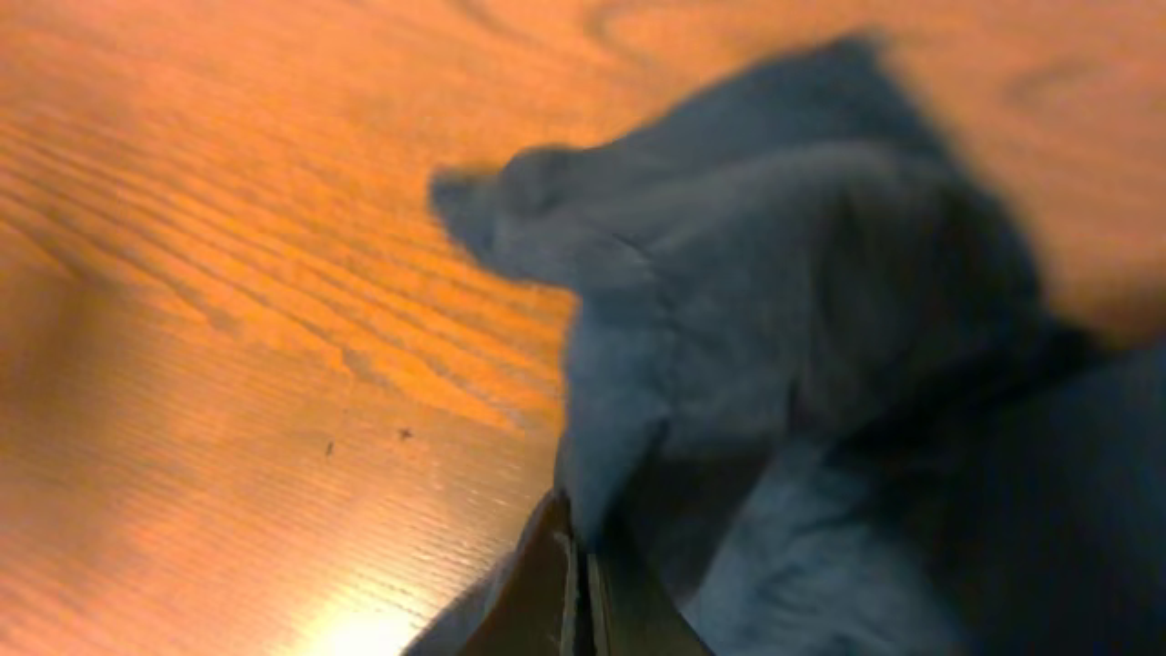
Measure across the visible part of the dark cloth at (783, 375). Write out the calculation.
Physical span ≈ 24.8 cm
Edge pixels: (557, 474), (1031, 268)
Span in pixels = √((1031 - 557)² + (474 - 268)²) = 517 px
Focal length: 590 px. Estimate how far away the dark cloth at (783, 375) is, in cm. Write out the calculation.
Distance = focal length × physical span / span in pixels = 590 × 24.8 / 517 = 28.3 cm
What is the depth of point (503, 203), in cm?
31.4
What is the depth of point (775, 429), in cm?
26.3
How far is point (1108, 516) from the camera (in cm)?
23.9
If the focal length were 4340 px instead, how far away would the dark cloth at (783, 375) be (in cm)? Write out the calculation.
Distance = focal length × physical span / span in pixels = 4340 × 24.8 / 517 = 208.2 cm
